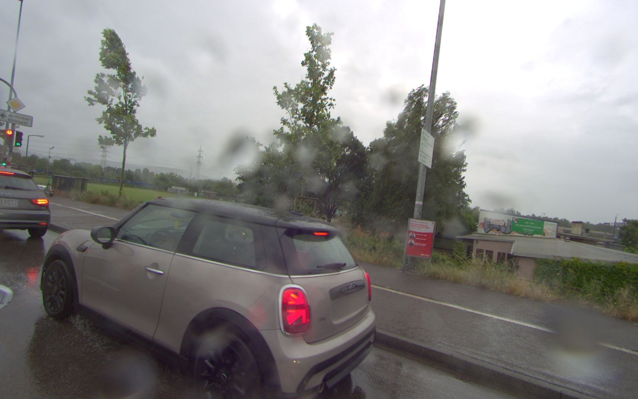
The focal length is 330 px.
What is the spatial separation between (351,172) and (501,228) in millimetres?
26974

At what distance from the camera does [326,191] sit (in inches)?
1554

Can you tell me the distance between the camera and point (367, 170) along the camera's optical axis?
38.6m

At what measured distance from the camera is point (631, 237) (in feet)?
241

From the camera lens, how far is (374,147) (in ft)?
129

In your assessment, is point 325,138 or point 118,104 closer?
point 325,138

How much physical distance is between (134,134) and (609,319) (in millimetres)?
19400

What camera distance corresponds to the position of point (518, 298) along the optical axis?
6636 mm

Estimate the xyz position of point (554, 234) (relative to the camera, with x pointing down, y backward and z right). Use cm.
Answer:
(356, -4679, 3343)

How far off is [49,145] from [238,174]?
26.4 m

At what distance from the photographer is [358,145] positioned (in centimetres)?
3989

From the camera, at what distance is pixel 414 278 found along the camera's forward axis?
751cm

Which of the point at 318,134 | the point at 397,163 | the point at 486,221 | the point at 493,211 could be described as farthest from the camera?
the point at 493,211

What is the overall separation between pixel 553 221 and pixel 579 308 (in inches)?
1946

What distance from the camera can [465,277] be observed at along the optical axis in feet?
24.6

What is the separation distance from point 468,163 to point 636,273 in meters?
39.5

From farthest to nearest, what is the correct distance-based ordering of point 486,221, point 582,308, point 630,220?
point 630,220, point 486,221, point 582,308

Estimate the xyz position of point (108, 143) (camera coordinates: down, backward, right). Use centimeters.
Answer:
(-330, -1727, -1119)

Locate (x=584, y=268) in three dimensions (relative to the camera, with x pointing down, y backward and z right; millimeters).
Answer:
(2720, -15326, 12339)

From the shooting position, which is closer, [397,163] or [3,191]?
[3,191]

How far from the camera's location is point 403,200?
33.0 metres

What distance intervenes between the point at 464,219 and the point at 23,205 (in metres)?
53.7

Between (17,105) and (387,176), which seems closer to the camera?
(17,105)
